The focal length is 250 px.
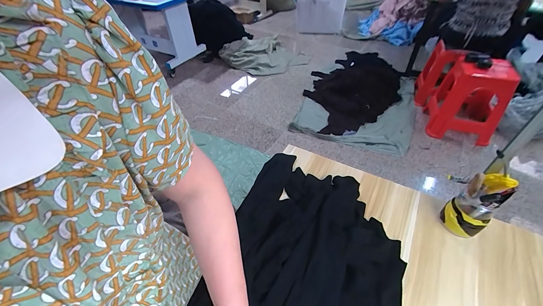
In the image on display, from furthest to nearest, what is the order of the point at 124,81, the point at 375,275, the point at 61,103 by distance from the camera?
the point at 375,275, the point at 124,81, the point at 61,103

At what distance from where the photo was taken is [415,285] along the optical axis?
1.722 ft

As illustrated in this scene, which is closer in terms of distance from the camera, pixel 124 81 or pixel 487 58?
pixel 124 81

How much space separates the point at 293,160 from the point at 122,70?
0.621m

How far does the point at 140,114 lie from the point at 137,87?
25 millimetres

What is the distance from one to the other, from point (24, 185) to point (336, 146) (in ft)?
6.040

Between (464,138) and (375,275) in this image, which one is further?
(464,138)

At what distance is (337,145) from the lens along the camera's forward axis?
188.9 cm

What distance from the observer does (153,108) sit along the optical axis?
0.686 feet

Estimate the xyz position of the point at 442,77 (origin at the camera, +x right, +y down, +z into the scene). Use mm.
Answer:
(1564, -689, 2276)

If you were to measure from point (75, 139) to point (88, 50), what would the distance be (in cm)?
6.3

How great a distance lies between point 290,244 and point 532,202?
72.63 inches

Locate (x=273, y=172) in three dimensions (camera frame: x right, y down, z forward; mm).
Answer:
(6, 58, 734)

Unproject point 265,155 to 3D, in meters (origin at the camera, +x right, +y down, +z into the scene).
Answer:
(-0.046, 0.017, 1.841)

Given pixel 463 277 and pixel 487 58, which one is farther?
pixel 487 58

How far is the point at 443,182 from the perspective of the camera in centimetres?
165.6

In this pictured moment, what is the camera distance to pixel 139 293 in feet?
0.831

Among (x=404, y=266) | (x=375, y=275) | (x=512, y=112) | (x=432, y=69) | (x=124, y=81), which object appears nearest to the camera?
(x=124, y=81)

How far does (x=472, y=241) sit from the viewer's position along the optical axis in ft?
1.933

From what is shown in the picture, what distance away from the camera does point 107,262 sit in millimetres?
206

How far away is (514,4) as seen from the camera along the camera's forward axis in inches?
68.90

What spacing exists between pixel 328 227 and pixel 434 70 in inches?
94.26

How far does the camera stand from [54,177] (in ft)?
0.520
